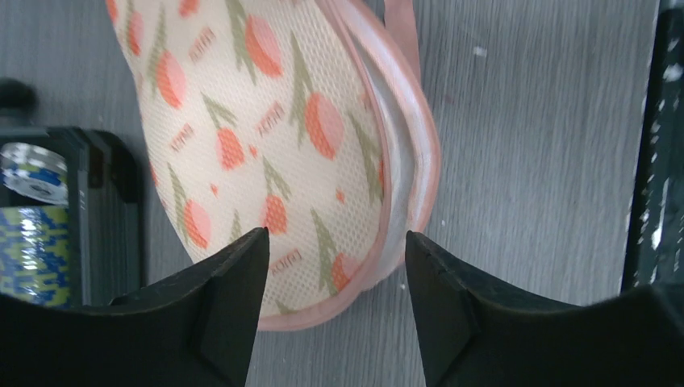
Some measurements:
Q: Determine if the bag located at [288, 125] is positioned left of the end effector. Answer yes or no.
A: yes
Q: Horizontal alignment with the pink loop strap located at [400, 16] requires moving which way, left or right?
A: right
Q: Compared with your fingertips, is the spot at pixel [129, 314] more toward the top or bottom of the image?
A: bottom
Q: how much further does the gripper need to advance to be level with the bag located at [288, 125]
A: 0.054 meters
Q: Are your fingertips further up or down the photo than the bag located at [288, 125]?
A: down
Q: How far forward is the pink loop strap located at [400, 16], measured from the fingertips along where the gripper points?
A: 0.151 meters
